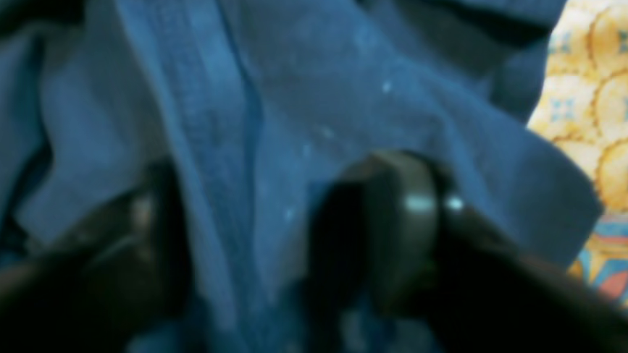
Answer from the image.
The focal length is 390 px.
If you measured straight from the point at [600, 241] to the point at [555, 74] with a ruler, what would you get?
A. 7.2 cm
B. 3.8 cm
A
What is the true 3D distance from the point at [626, 50] to the point at [592, 143]?
A. 6.0 cm
B. 4.2 cm
B
How much distance separates the camera from the point at [567, 100]?
A. 30.5 cm
B. 17.4 cm
C. 53.4 cm
D. 9.9 cm
B
What depth would a depth sensor at the camera report for the point at [608, 215]?
A. 16.8 cm
B. 6.2 cm
C. 10.2 cm
D. 27.7 cm
A
